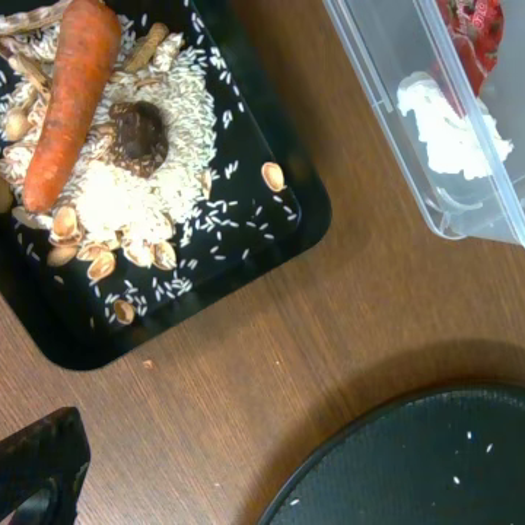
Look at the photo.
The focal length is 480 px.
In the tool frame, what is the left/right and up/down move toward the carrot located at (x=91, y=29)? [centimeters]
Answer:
left 12.6, up 7.4
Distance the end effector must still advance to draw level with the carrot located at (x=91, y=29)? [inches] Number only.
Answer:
8.5
